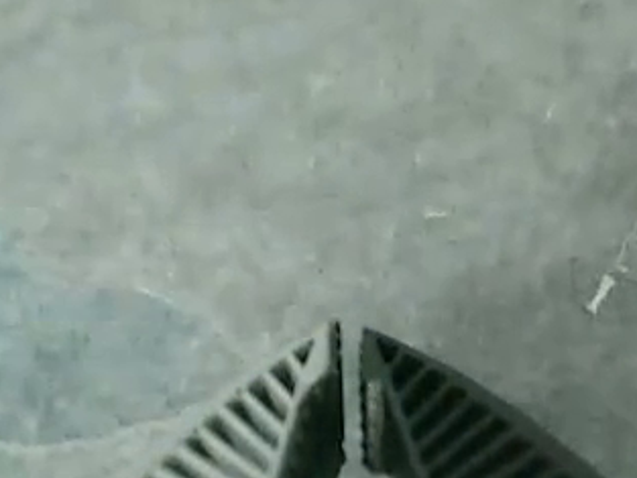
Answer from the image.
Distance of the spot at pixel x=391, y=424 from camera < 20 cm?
Yep
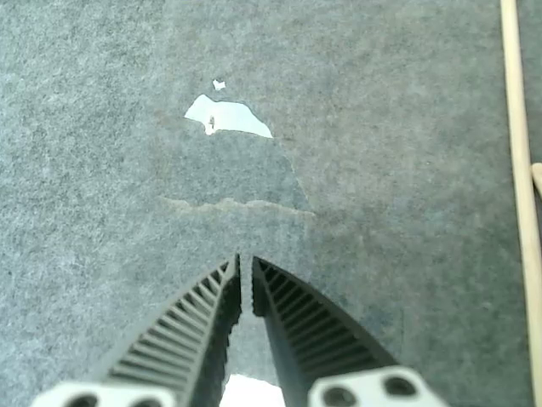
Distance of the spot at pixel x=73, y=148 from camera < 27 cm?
Yep
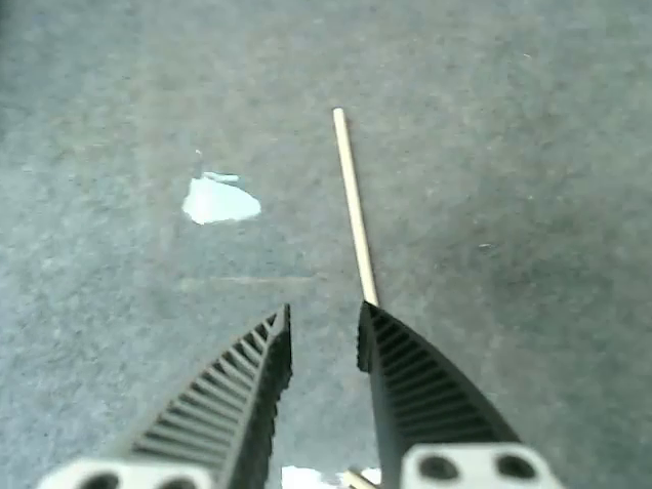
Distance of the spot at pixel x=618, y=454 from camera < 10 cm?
Nope
